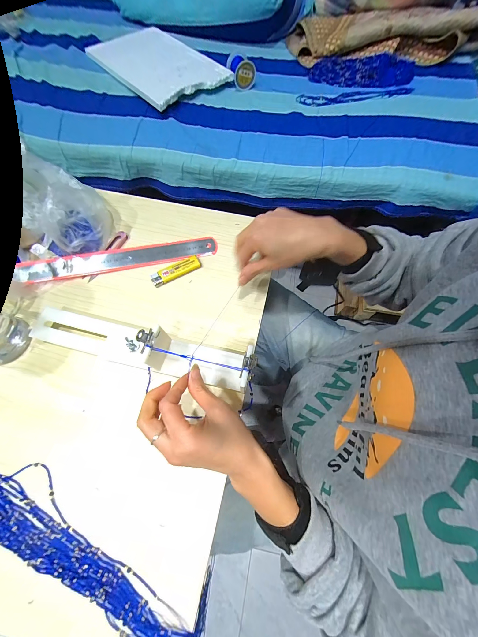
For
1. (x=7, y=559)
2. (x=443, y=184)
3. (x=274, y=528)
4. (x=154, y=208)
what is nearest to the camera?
(x=274, y=528)

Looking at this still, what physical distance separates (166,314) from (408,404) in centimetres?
31.4

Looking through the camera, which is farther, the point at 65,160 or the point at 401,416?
the point at 65,160

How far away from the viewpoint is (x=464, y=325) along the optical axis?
19.1cm

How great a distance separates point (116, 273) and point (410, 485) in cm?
43.9

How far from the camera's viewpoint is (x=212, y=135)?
57.1cm

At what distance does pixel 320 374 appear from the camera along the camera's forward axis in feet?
1.362

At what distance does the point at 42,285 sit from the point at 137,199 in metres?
0.218

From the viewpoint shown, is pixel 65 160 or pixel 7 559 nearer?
pixel 7 559

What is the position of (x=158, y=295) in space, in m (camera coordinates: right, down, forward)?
(-0.127, -0.036, 0.385)

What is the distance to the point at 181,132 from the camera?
0.568m

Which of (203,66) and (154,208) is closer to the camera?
(154,208)

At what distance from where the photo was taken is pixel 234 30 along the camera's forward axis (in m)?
0.682

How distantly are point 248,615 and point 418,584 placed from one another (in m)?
0.723

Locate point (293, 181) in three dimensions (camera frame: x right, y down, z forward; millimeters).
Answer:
(122, -310, 554)

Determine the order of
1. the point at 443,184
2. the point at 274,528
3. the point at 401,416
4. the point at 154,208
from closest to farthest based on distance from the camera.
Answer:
1. the point at 401,416
2. the point at 274,528
3. the point at 154,208
4. the point at 443,184

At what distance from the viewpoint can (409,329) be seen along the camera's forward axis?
0.233 meters

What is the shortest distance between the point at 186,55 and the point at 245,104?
0.228 meters

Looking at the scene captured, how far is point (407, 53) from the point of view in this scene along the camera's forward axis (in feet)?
2.136

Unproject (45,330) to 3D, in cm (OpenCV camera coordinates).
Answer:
(-26.3, 1.7, 33.3)

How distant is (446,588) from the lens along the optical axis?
14.1 cm

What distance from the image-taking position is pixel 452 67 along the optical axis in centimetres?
65.6

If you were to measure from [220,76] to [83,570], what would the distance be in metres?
0.943
